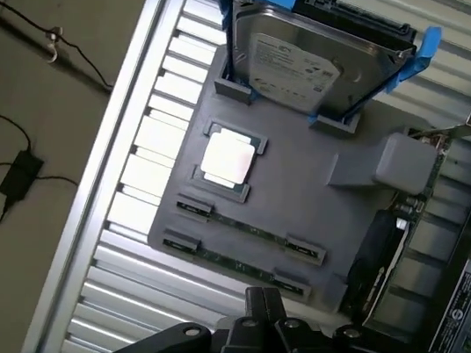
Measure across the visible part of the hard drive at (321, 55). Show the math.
Real size ≈ 9.9 cm
Opposite edges: (232, 21), (387, 81)
Apparent size = √((387 − 232)² + (81 − 21)²) = 166 px
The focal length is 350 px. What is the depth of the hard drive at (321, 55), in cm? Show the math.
Depth = focal length × real size / apparent size = 350 × 9.9 / 166 = 20.9 cm
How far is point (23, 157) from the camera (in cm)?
116.6
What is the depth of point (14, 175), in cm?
116.9
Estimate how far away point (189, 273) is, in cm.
34.1
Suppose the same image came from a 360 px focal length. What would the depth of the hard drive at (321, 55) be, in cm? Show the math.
Depth = focal length × real size / apparent size = 360 × 9.9 / 166 = 21.5 cm
